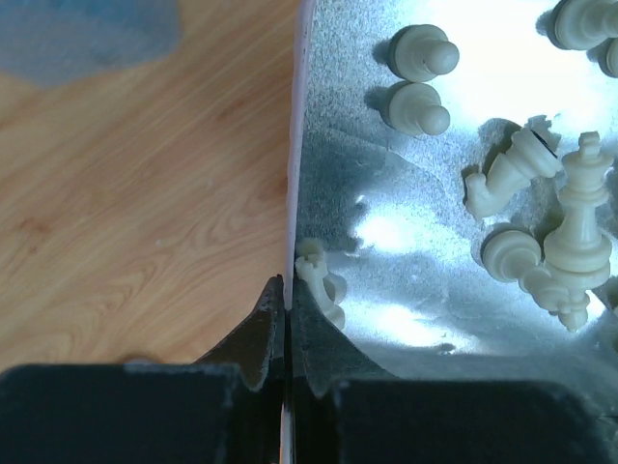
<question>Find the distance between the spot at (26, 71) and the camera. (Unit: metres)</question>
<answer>0.241</answer>
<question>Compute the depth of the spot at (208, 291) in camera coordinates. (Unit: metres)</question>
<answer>0.346</answer>
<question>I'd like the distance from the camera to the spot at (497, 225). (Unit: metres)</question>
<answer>0.169</answer>
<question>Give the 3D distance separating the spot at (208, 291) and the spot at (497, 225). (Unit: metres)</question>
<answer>0.244</answer>
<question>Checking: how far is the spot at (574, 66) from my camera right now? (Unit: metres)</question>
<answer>0.150</answer>
